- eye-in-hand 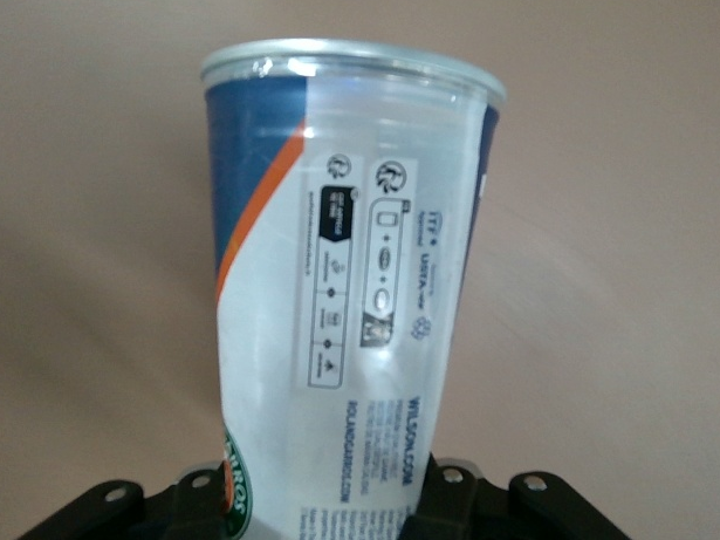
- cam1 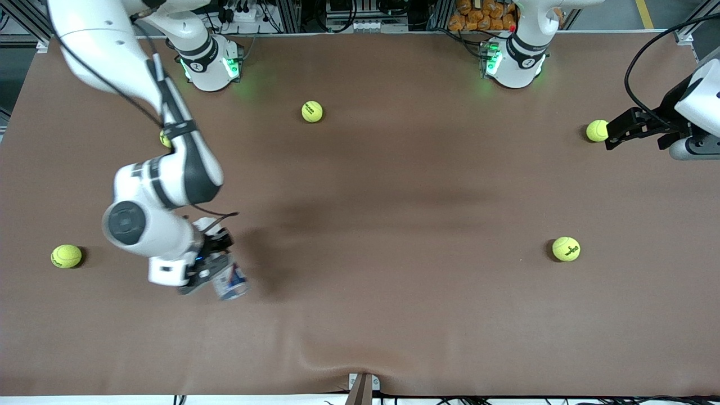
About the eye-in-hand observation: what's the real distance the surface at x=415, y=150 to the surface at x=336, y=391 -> 2 inches
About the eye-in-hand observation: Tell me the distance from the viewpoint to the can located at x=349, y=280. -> 4 inches
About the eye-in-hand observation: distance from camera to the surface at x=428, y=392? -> 4 inches
